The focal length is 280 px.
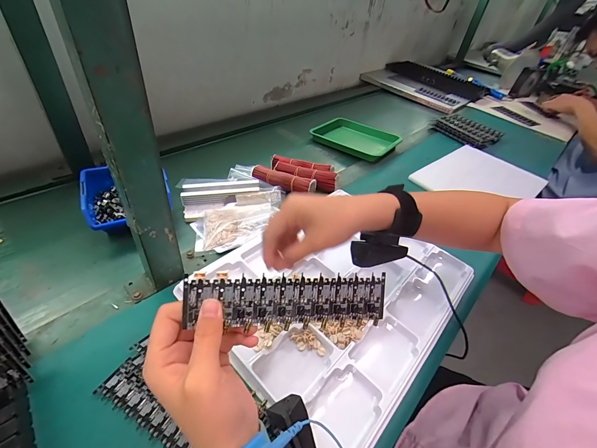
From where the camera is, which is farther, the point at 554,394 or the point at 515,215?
the point at 515,215

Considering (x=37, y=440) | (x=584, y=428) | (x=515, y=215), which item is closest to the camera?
(x=584, y=428)

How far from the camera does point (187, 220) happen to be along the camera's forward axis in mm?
497

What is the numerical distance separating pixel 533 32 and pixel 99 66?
166.0 cm

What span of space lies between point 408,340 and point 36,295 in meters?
0.487

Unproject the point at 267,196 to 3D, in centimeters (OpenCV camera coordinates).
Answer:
(-5.8, -5.1, 53.2)

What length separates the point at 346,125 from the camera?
86.0 centimetres

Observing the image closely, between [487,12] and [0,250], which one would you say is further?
[487,12]

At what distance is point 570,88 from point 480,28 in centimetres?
66.6

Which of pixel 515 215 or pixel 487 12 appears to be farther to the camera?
pixel 487 12

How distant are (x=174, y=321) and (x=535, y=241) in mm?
326

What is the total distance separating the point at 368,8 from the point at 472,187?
0.826 meters

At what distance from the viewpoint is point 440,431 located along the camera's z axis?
407 millimetres

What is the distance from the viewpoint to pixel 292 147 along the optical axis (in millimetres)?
772

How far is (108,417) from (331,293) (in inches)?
9.47

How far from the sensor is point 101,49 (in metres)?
0.203

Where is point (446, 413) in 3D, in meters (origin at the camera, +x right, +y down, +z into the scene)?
(0.223, 0.285, 0.427)

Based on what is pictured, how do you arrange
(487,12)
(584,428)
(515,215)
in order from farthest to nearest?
(487,12) → (515,215) → (584,428)

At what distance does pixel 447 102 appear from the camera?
107.4 centimetres

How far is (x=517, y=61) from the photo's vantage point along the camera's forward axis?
3.867 ft

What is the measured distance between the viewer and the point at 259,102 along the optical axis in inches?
37.05

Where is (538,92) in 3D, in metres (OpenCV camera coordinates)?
(1.047, -0.572, 1.237)

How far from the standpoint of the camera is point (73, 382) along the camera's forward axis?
0.929ft
